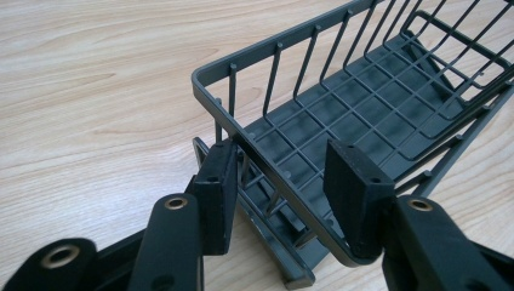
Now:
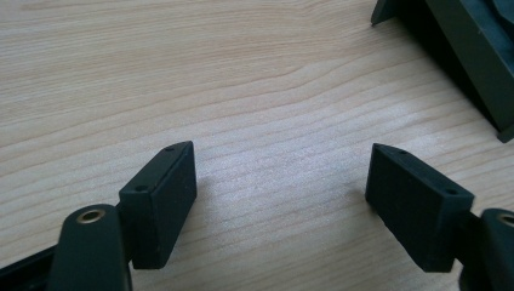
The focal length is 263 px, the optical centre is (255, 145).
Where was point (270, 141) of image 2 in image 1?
out of view
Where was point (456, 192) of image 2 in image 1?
on the gripper
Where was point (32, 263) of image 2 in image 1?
on the gripper
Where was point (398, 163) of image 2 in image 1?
on the gripper
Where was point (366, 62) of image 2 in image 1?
hidden
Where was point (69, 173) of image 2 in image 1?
out of view
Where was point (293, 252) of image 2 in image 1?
out of view
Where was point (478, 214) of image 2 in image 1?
on the gripper
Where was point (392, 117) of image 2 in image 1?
[241, 274]
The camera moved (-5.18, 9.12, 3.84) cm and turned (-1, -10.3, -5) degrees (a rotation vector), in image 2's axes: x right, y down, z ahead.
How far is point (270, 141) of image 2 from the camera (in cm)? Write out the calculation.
Match in image 1: out of view, so can't triangulate
Estimated depth ≈ 11.8 cm
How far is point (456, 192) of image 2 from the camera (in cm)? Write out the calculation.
Match in image 1: it moves with the camera, so can't triangulate
Estimated depth ≈ 6.0 cm
